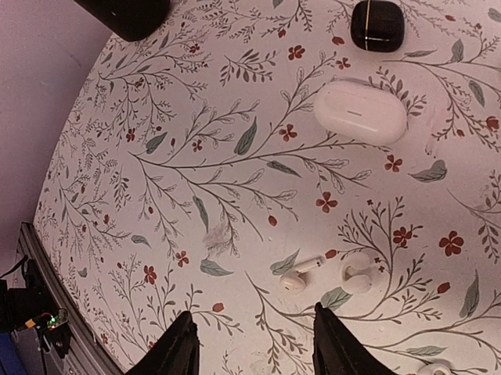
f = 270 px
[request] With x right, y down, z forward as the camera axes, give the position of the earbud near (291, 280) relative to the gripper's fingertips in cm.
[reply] (2.5, 1.0, 7.2)
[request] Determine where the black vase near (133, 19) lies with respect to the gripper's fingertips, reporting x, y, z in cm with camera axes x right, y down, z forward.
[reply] (-16.6, -28.5, 20.5)
